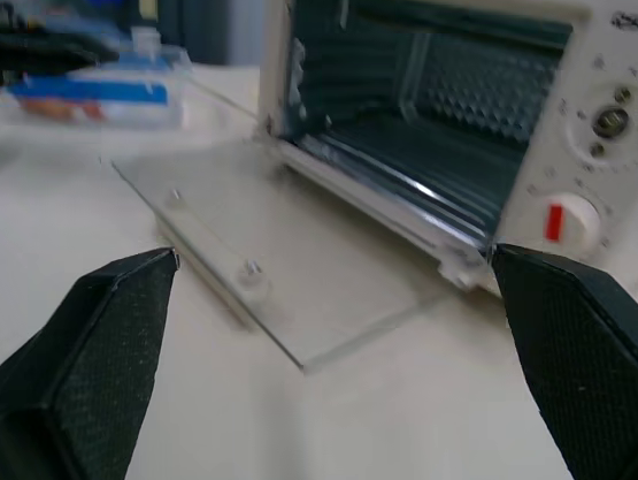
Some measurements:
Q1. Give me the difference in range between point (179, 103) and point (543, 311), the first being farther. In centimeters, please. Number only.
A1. 44.0

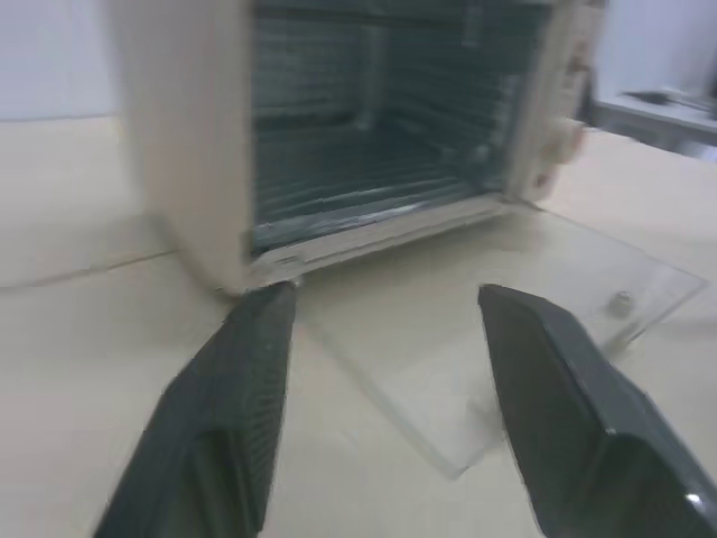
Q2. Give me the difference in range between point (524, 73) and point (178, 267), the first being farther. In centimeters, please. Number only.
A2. 6.9

